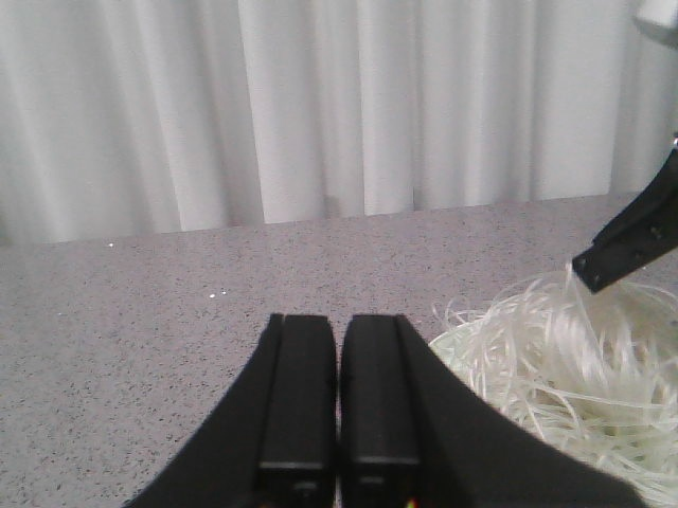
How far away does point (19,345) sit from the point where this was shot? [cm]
Roughly 47.1 centimeters.
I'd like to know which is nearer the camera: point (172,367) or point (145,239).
Point (172,367).
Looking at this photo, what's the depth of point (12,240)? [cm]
Roughly 71.7 centimeters.
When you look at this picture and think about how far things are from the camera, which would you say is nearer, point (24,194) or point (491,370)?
Point (491,370).
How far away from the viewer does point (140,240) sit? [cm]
Roughly 67.8 centimeters.
